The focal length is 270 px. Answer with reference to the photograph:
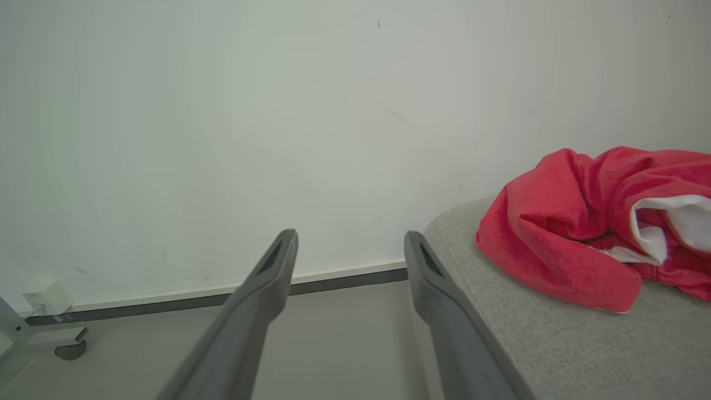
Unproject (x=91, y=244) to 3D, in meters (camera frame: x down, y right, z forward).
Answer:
(0.058, -0.677, 0.679)

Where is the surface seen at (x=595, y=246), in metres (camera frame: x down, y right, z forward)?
(0.020, 0.200, 0.217)

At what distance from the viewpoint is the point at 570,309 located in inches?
8.01

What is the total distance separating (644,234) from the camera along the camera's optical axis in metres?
0.181

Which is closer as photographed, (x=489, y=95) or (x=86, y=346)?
(x=489, y=95)

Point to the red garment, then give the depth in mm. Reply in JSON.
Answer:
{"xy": [556, 244], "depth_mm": 199}

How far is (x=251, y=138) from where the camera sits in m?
0.558

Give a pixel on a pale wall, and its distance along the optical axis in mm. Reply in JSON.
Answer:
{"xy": [278, 111], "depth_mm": 534}

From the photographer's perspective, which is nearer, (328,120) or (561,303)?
(561,303)

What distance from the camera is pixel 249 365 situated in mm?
67

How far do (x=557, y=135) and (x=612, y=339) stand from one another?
1.737 ft

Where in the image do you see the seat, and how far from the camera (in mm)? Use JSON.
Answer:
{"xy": [556, 344], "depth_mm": 191}

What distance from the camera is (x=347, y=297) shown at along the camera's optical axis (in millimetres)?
734

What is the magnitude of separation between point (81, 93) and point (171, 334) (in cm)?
59.6

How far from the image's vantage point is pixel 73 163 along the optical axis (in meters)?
0.576

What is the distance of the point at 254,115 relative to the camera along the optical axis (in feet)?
1.760

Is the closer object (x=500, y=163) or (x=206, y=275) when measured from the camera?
(x=500, y=163)

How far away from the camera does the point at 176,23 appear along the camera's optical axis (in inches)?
18.10

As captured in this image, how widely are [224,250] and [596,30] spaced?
91.1 cm

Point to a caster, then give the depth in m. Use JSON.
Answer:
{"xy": [69, 350], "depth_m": 0.666}

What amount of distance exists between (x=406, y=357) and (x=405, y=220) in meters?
0.302
